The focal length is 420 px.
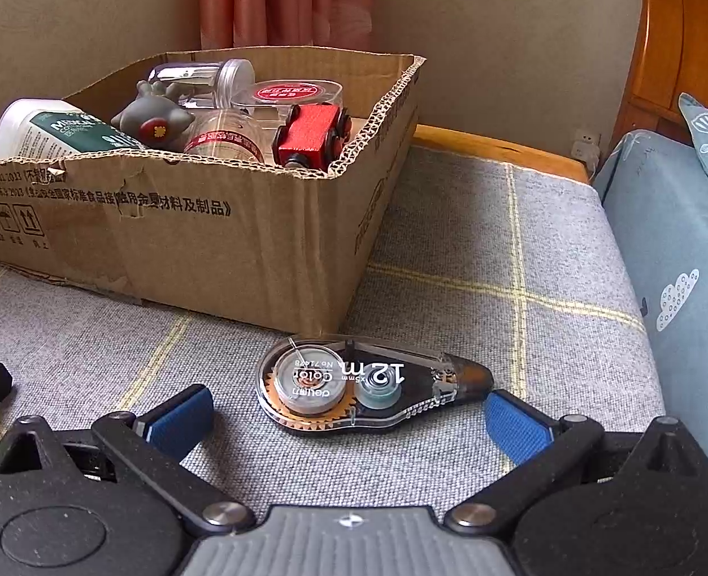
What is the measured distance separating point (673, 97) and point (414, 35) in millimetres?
749

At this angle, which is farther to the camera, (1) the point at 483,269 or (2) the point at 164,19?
(2) the point at 164,19

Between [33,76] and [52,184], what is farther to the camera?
[33,76]

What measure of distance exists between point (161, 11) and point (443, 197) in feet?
1.842

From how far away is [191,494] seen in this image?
0.060 meters

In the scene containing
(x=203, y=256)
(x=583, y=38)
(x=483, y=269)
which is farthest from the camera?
(x=583, y=38)

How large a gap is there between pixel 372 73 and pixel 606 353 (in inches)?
10.81

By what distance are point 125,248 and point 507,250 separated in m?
0.198

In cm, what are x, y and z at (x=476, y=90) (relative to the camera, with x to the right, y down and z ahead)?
(36.5, -58.9, 112.0)

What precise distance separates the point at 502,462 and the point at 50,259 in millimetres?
235

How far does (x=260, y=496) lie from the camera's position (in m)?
0.125

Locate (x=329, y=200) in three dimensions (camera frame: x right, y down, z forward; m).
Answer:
(-0.007, -0.027, 0.127)

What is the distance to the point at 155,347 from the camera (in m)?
0.169

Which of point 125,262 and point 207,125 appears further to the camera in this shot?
point 207,125

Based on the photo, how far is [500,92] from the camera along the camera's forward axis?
1101mm

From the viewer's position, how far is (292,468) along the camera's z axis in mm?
133

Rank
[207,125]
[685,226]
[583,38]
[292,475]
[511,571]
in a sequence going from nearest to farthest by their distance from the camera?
[511,571]
[292,475]
[207,125]
[685,226]
[583,38]

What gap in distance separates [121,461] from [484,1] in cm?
127.3

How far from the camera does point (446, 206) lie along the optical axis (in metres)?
0.263

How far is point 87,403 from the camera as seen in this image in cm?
14.4

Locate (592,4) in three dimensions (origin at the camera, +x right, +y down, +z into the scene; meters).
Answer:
(0.665, -0.792, 0.834)

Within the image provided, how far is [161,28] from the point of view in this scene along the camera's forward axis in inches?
20.29

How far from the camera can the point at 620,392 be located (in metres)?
0.156
